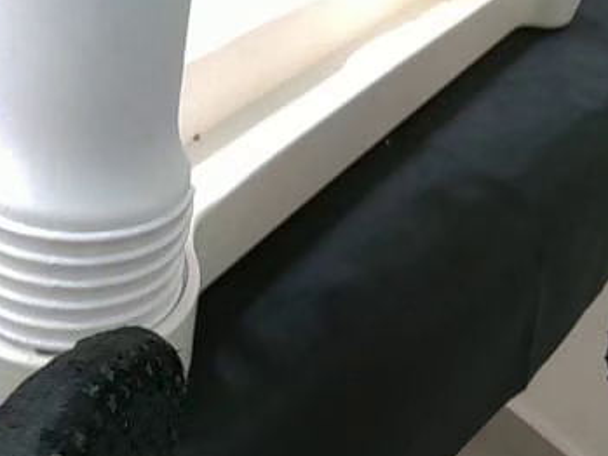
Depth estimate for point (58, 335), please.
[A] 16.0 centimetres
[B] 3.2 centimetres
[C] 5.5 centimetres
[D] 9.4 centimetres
A
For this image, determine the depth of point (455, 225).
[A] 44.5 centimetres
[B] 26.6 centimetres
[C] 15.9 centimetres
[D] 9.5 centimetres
B
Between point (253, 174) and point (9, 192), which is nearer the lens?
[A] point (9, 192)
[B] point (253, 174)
A
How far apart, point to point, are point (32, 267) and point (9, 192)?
1.6 centimetres
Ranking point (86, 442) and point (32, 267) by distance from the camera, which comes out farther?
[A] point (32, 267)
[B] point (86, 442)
A
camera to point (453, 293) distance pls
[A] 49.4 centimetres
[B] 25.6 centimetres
B
